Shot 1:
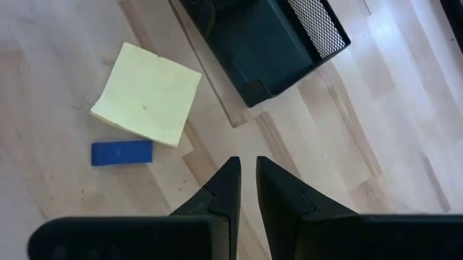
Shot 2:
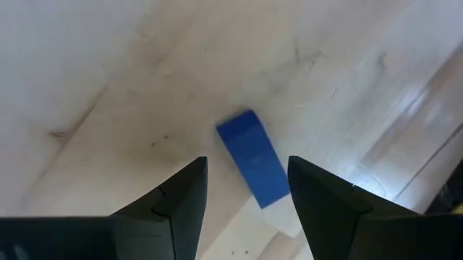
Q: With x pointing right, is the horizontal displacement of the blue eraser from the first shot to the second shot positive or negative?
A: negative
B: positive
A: B
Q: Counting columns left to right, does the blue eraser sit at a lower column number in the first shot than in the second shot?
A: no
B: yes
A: B
